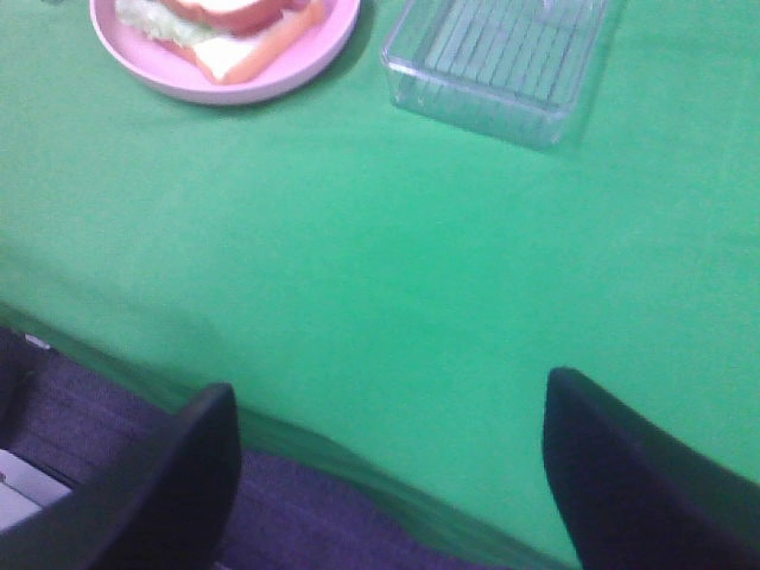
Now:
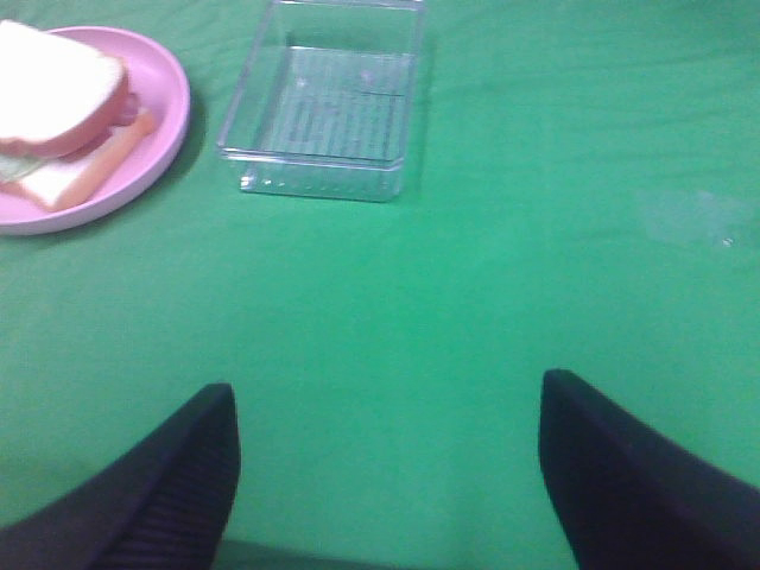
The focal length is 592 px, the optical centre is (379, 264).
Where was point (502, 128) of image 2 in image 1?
[688, 96]
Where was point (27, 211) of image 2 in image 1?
[195, 79]
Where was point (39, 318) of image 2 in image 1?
[189, 187]
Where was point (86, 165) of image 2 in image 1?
[254, 45]
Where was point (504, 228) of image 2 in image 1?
[661, 207]
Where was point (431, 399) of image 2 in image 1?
[542, 363]
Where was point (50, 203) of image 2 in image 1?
[217, 76]
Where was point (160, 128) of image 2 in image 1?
[328, 21]
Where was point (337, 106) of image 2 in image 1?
[512, 33]
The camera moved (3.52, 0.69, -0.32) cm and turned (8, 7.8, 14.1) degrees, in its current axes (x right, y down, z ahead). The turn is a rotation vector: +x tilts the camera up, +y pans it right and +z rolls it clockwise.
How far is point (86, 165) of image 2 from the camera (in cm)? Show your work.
In image 1: (254, 45)
Lens distortion: small
With the camera's turn undone = (254, 45) rotated by (-8, -7.8, -14.1) degrees = (133, 173)
Shift in x = 133 - 86 = 47 px
Pixels from centre = 133 - 379 = -246 px
Depth = (focal length * move right - pixels from centre * move ahead) / shift = (592 * 3.52 - (-246) * (-0.32)) / 47 = (2083.84 - 78.72) / 47 = 2005.12 / 47 = 42.7 cm
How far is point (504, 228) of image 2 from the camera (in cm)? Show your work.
In image 1: (661, 207)
Lens distortion: small
With the camera's turn undone = (661, 207) rotated by (-8, -7.8, -14.1) degrees = (555, 237)
Shift in x = 555 - 504 = 51 px
Pixels from centre = 555 - 379 = 176 px
Depth = (focal length * move right - pixels from centre * move ahead) / shift = (592 * 3.52 - 176 * (-0.32)) / 51 = (2083.84 - (-56.32)) / 51 = 2140.16 / 51 = 42.0 cm
